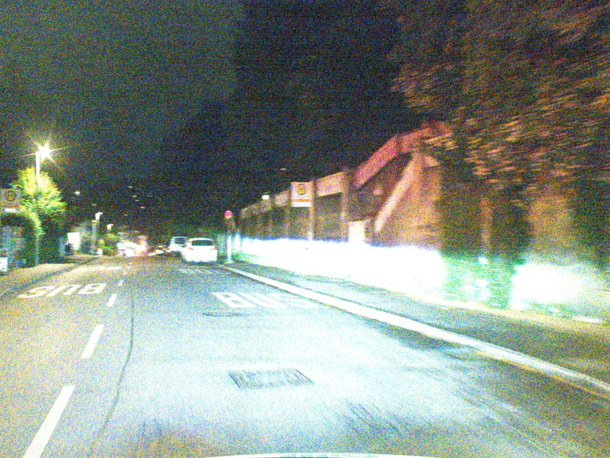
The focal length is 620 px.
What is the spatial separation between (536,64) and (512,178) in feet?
6.75

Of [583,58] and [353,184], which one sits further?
[353,184]

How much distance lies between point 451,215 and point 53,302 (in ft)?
31.8

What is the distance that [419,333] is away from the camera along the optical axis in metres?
9.86

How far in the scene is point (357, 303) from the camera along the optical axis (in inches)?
545

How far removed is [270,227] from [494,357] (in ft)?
81.2

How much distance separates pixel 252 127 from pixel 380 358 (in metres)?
28.7

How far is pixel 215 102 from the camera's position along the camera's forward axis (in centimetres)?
6606

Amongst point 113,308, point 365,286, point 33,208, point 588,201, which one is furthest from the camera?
point 33,208

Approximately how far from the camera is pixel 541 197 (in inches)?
451

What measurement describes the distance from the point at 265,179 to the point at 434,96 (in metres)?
39.4

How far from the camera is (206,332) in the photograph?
384 inches

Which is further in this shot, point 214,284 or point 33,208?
point 33,208

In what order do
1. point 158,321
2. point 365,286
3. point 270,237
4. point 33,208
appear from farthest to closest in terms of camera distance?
1. point 33,208
2. point 270,237
3. point 365,286
4. point 158,321

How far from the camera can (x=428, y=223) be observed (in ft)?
50.2

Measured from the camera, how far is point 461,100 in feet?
42.2

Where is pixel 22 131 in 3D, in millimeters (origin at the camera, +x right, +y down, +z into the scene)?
(-19196, -6317, 41600)

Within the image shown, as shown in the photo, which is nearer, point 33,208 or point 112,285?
point 112,285

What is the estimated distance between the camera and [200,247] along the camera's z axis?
35.8 meters

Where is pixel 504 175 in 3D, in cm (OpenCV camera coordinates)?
(361, -92, 1122)

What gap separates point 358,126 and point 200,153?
4695 cm

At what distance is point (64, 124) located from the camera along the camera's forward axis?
4428cm

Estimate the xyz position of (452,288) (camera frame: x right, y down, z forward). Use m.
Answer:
(3.30, 1.27, 13.80)
